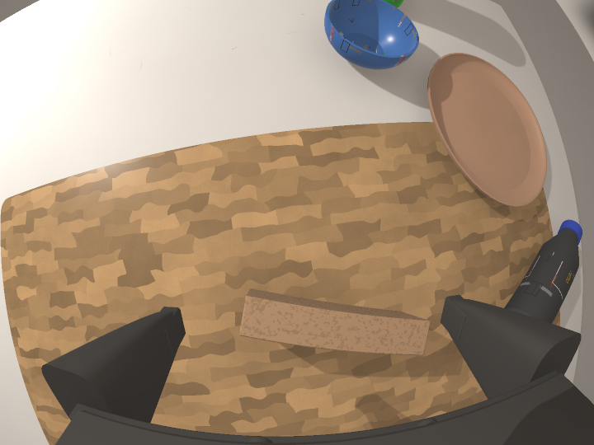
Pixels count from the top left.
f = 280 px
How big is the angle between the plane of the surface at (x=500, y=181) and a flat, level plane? 0°
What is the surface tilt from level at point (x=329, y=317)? 0°
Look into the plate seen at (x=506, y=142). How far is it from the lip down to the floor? 1.2 cm
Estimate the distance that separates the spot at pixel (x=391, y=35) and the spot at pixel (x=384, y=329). 26.1 cm
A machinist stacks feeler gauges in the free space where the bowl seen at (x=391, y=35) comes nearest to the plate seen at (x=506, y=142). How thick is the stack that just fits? 2.7 cm
